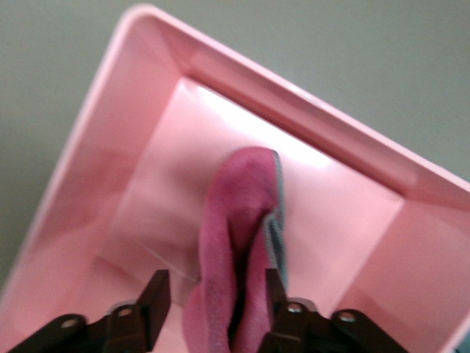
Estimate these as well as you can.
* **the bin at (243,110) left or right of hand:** right
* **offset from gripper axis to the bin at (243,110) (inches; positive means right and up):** [0.7, 4.2]
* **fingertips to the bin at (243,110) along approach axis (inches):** 3.5
